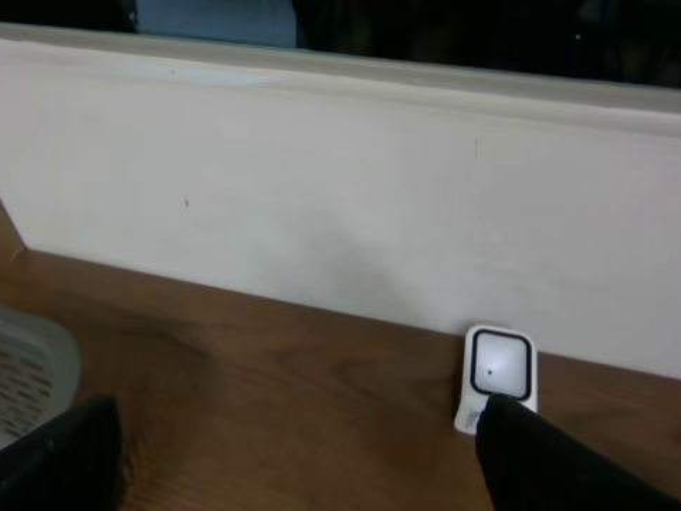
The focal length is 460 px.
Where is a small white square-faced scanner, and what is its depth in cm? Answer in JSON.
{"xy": [501, 355], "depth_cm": 58.4}
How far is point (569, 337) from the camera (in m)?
0.649
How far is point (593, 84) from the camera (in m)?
0.470
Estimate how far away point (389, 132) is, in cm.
50.9
